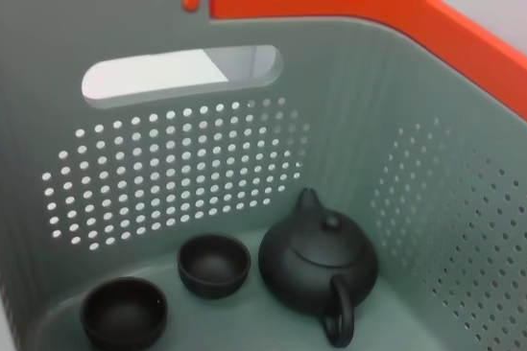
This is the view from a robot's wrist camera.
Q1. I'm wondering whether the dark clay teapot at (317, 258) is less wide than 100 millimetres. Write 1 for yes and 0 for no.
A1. 1

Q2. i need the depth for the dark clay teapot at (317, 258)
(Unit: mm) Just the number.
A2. 383

